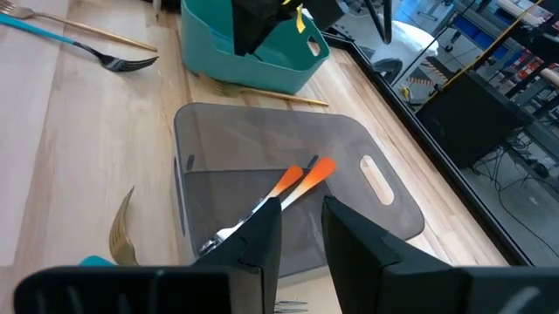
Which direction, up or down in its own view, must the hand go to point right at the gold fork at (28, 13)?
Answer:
up
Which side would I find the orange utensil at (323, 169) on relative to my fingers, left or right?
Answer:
right
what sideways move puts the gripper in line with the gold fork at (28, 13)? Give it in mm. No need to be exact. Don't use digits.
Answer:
three hundred one millimetres left
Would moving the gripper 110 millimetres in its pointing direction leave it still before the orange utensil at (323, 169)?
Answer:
yes
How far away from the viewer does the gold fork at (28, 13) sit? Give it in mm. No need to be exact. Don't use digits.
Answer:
three hundred twenty-nine millimetres
